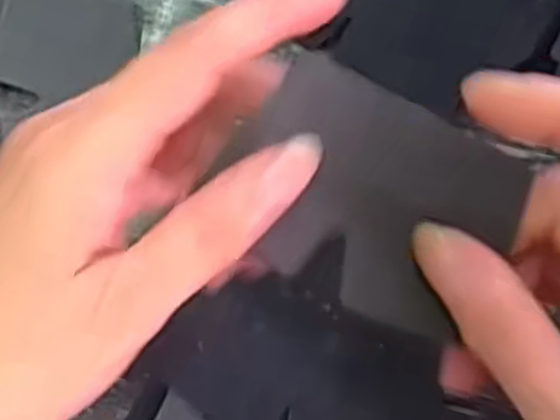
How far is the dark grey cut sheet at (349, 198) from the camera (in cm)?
21.6
